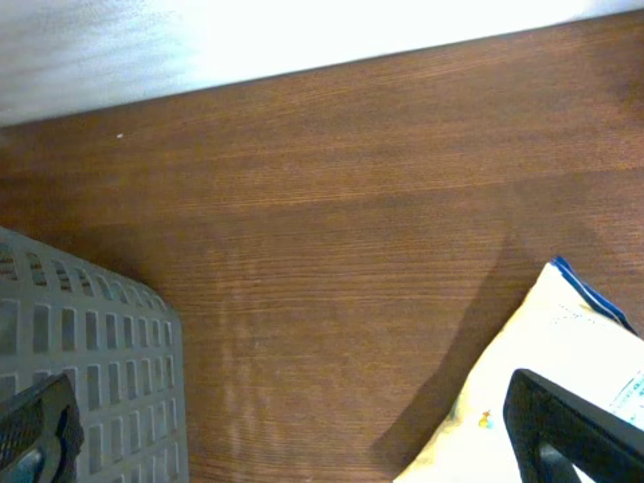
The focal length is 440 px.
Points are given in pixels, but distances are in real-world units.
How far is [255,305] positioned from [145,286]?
113 millimetres

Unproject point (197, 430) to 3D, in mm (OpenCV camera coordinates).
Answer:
(-122, 186, 419)

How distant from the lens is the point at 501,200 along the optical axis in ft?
1.340

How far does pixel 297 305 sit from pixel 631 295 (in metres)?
0.285

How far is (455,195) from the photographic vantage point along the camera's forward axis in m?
0.417

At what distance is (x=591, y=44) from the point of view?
0.421m

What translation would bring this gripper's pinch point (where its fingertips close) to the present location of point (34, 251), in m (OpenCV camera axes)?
(-0.179, -0.027, 0.173)

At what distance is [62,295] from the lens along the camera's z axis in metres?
0.267

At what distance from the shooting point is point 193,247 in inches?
18.11

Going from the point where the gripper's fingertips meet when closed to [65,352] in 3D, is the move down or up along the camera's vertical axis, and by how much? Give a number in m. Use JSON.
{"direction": "down", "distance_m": 0.036}

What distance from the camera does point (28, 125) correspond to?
1.782 feet

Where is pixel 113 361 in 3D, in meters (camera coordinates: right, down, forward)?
(-0.155, 0.089, 0.313)

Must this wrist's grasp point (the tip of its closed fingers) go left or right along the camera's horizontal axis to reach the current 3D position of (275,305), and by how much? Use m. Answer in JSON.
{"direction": "left", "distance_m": 0.039}

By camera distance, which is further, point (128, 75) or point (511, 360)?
point (128, 75)

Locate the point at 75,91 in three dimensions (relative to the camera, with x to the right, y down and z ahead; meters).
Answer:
(-0.291, -0.177, 0.494)

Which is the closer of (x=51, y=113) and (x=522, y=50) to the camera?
(x=522, y=50)

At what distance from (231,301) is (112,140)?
0.254 metres

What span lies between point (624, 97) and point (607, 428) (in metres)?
0.433

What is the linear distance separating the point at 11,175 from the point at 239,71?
330mm

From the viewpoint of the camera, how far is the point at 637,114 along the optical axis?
1.313 feet

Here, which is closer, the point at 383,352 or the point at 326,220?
the point at 383,352

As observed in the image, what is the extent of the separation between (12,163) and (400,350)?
53.0 centimetres

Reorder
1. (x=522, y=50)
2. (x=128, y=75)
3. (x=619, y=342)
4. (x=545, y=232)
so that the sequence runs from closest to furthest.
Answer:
(x=619, y=342)
(x=545, y=232)
(x=522, y=50)
(x=128, y=75)

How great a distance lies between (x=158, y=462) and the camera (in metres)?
0.358

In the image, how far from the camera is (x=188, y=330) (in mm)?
443

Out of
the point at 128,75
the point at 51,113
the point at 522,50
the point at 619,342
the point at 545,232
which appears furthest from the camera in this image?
the point at 51,113

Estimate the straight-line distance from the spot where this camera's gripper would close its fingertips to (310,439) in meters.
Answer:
0.337
